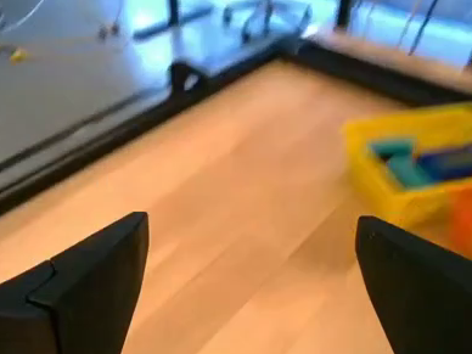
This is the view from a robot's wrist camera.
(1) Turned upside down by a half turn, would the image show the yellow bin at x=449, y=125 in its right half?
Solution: No.
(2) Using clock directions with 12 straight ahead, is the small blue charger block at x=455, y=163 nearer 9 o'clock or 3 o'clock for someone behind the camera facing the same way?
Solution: 3 o'clock.
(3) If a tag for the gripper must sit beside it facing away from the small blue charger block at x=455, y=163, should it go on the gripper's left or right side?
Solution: Left.
